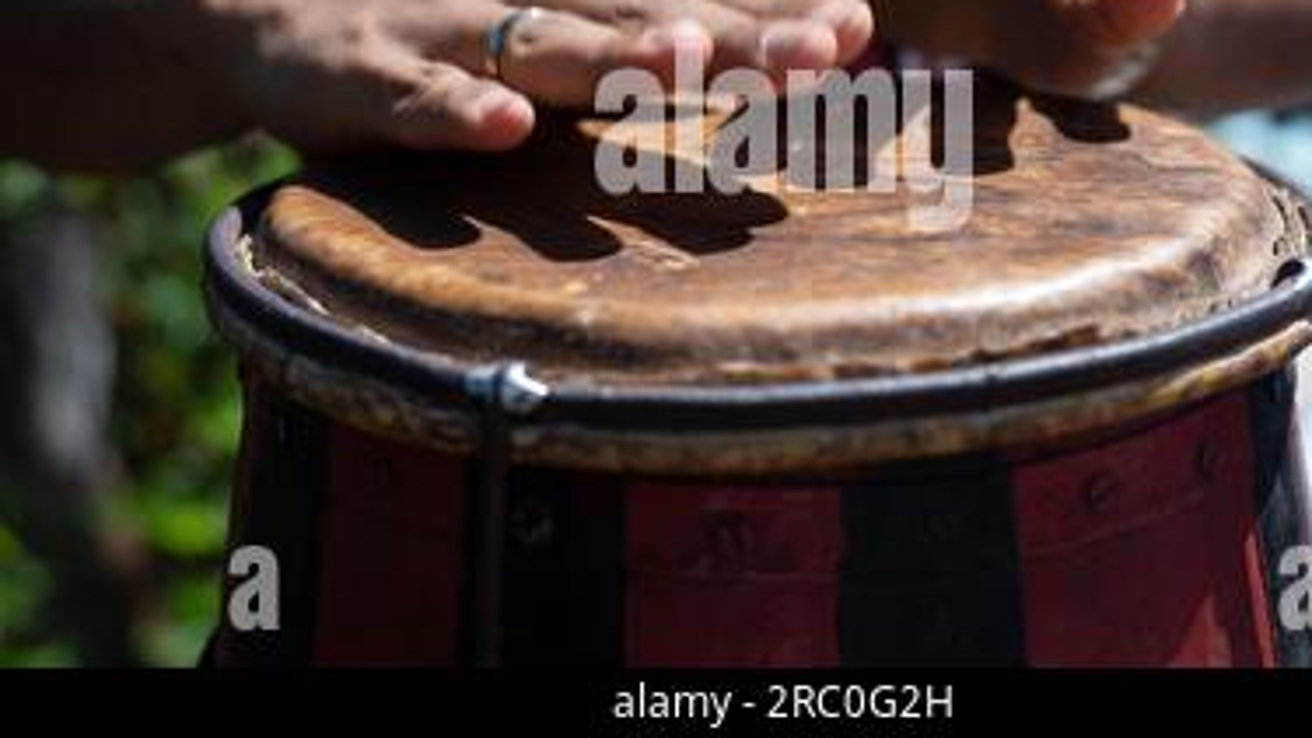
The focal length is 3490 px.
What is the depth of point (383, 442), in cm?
92.2
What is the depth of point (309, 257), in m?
0.961
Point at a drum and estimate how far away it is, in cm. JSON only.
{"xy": [785, 403], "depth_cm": 87.5}
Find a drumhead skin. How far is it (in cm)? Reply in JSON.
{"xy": [778, 257], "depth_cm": 94.1}
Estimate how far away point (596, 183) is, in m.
1.003
